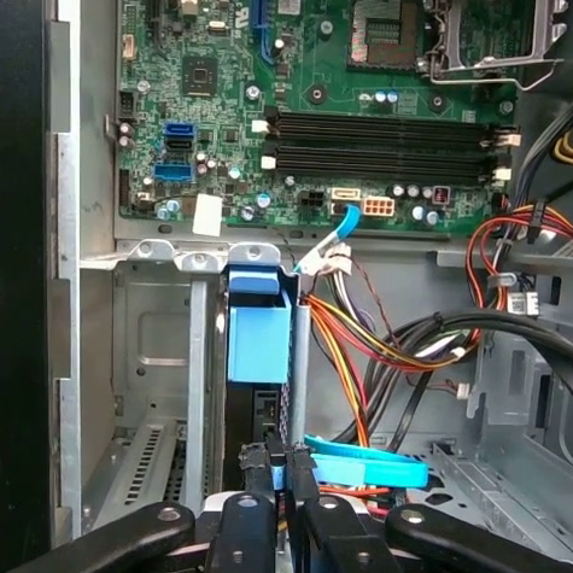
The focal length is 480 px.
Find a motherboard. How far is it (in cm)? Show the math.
Position in the image: (292, 111)
Edge pixels: (118, 104), (512, 120)
Size in the image = √((512 - 118)² + (120 - 104)²) = 394 px
True size ≈ 24.2 cm
Depth = focal length · true size / size in the image = 480 · 24.2 / 394 = 29.5 cm
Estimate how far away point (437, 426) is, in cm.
33.2
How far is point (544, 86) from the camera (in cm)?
29.3
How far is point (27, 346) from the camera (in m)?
0.145
